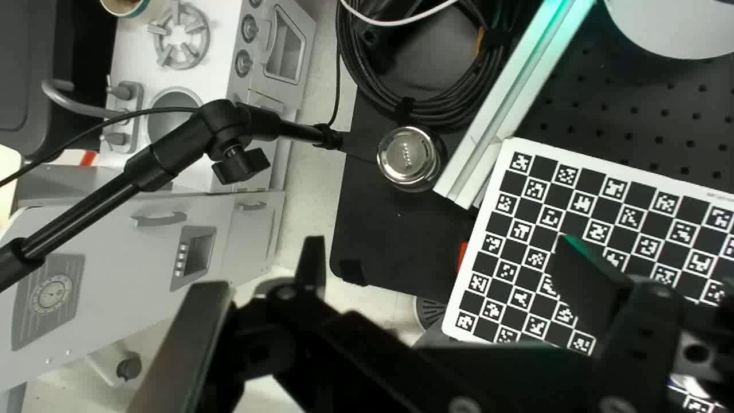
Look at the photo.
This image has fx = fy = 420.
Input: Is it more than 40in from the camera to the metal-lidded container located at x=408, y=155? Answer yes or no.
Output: No
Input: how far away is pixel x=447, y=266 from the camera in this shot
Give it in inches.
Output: 21.2in
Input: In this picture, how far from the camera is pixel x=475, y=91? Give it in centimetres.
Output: 48.3cm
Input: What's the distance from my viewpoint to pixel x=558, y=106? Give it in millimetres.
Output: 460mm
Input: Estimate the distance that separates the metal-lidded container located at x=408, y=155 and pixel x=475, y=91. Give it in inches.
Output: 4.2in
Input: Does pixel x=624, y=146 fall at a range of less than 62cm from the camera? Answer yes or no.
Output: Yes
